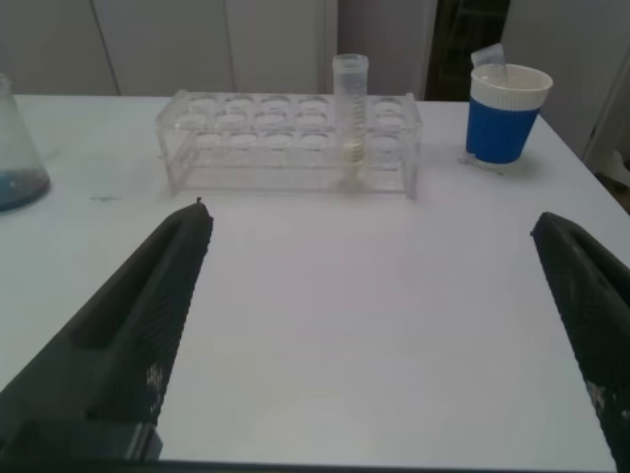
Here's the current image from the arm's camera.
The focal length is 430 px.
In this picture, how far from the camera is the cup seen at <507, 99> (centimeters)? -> 40.3
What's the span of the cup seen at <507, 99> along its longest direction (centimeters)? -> 10.0
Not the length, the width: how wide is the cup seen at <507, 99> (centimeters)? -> 6.5
